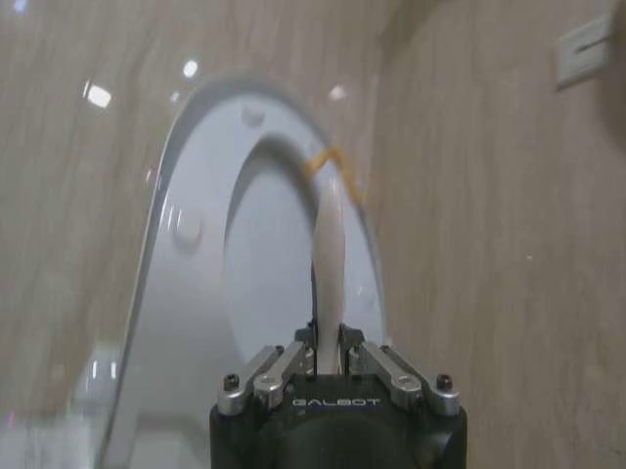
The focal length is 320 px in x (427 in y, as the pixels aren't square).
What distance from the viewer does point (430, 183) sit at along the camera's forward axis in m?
0.88

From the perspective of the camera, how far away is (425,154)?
0.92 metres

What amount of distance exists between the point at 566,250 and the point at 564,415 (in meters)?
0.23

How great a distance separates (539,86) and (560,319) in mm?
397

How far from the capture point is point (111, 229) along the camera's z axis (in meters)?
0.62

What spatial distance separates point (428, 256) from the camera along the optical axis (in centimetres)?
84.0

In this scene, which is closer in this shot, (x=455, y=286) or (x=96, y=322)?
(x=96, y=322)

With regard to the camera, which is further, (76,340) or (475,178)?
(475,178)

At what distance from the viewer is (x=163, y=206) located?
36.2 centimetres

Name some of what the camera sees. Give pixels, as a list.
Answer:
- pale handle (330, 264)

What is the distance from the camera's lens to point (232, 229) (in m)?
0.47

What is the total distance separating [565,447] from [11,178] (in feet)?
3.35

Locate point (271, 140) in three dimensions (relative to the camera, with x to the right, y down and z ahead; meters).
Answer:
(-0.075, -0.122, 0.522)

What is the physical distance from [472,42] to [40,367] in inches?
44.00

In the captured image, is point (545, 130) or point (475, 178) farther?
point (475, 178)

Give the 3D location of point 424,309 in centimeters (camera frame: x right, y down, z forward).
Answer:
(27.7, 13.7, 81.9)

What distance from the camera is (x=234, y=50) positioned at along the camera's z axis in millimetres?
823

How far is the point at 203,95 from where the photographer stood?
1.516 feet
